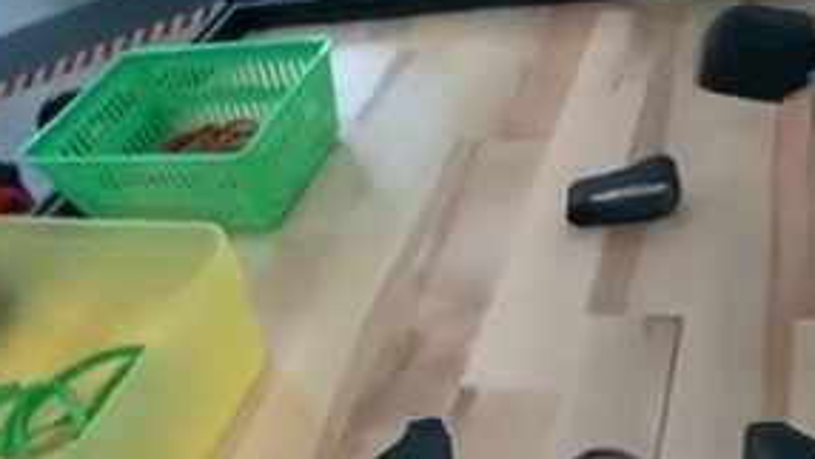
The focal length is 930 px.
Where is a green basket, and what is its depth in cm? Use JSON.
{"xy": [163, 92], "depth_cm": 57.0}
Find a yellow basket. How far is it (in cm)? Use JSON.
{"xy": [7, 295], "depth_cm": 46.6}
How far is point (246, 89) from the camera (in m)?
0.550
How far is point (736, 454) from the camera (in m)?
0.330
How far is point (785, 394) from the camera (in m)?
0.343
